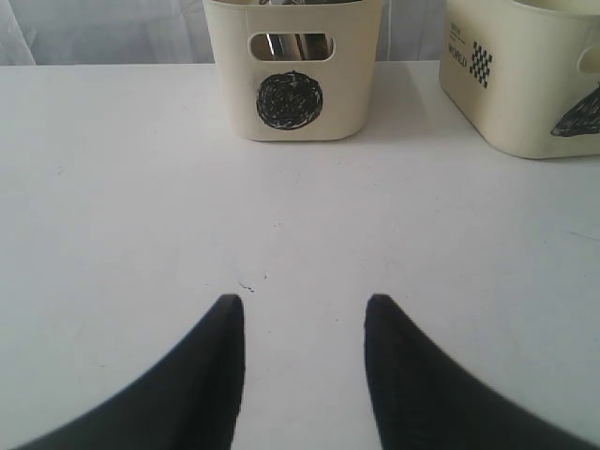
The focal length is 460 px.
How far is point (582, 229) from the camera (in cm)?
38.0
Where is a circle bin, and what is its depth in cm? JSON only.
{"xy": [292, 70], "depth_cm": 43.9}
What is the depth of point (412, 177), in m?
0.444
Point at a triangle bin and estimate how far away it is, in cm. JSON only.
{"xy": [525, 84], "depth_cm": 41.6}
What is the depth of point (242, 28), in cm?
41.3
